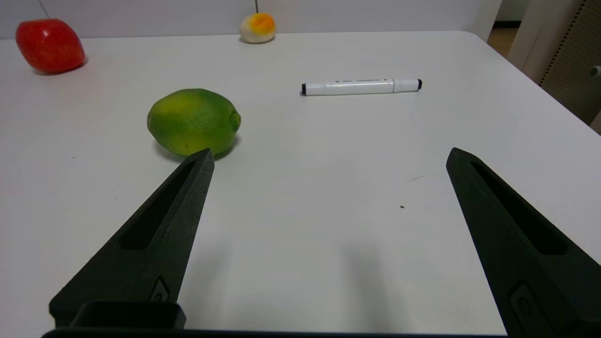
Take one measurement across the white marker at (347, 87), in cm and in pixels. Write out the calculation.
Physical span ~ 15.6 cm
Endpoints: (300, 90), (422, 84)
Span in pixels = sqrt((422 - 300)**2 + (90 - 84)**2) = 122 px
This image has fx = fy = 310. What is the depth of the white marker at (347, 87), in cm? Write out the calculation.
Distance = focal length * physical span / span in pixels = 310 * 15.6 / 122 = 39.6 cm
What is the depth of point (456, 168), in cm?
11.3
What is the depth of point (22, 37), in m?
0.43
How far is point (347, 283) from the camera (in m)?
0.20
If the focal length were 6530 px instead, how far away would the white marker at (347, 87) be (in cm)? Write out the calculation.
Distance = focal length * physical span / span in pixels = 6530 * 15.6 / 122 = 835.0 cm
